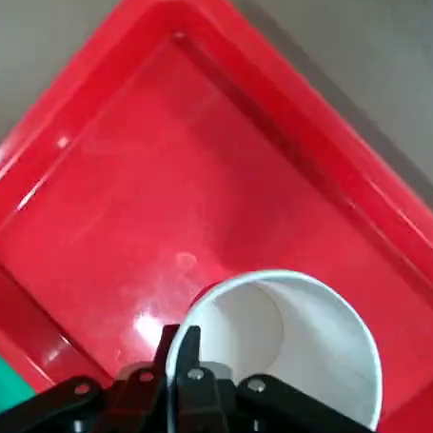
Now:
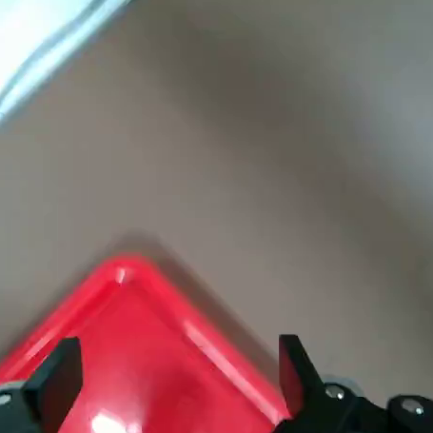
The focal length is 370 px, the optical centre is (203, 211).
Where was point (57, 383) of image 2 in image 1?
on the gripper
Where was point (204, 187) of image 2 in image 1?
out of view
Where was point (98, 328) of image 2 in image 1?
[138, 91]
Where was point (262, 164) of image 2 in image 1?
out of view
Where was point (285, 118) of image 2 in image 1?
out of view
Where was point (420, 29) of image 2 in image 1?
out of view
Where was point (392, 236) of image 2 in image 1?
out of view
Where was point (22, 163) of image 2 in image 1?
out of view
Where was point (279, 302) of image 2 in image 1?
out of view
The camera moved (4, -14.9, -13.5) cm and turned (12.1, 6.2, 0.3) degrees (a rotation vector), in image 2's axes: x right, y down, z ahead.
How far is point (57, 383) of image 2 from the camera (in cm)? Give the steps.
Same point in image 1: it moves with the camera, so can't triangulate
Depth ≈ 11.9 cm
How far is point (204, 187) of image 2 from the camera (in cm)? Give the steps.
Same point in image 1: out of view, so can't triangulate
Depth ≈ 39.5 cm
